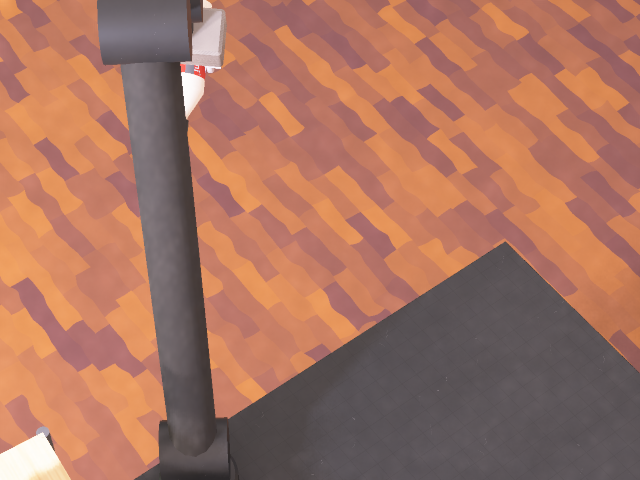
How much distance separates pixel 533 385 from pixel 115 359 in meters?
1.26

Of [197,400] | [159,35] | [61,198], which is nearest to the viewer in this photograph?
[159,35]

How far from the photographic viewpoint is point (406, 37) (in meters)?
3.68

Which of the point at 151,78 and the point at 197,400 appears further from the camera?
the point at 197,400

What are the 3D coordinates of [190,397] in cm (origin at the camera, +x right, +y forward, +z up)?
(-14.4, 184.2, -17.5)

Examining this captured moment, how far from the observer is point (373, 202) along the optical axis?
340.6 centimetres

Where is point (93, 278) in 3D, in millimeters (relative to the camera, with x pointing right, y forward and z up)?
(-451, 3300, -77)

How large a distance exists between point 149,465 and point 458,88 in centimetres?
110.5

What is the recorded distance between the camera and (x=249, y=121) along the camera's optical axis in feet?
11.61

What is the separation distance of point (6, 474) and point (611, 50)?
2.28 m

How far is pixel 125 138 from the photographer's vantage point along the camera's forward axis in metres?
3.52

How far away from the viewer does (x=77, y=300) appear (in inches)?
128.70

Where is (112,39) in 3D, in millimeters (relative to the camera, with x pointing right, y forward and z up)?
(-185, 1475, 178)

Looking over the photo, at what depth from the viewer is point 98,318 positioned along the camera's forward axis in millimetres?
3243

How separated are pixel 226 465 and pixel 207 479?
0.04 meters

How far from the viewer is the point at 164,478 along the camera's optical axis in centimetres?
193.1

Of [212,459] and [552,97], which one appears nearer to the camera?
[212,459]

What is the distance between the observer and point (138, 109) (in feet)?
5.08

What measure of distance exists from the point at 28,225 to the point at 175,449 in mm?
1548

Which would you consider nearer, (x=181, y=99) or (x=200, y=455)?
(x=181, y=99)

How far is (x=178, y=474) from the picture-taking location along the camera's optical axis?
192.7 centimetres

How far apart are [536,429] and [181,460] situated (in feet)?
1.51

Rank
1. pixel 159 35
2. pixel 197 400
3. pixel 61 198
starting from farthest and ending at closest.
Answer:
pixel 61 198 → pixel 197 400 → pixel 159 35
